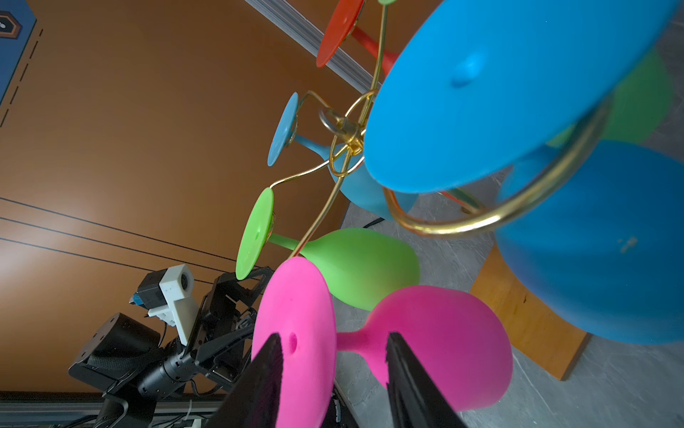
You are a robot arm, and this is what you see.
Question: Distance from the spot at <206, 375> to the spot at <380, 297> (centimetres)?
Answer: 21.3 centimetres

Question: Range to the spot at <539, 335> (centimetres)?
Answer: 27.4 centimetres

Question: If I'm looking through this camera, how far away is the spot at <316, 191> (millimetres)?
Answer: 762 millimetres

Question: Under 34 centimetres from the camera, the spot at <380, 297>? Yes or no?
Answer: yes

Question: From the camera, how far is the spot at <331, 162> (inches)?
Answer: 7.0 inches

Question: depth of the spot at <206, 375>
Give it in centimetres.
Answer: 26.9 centimetres

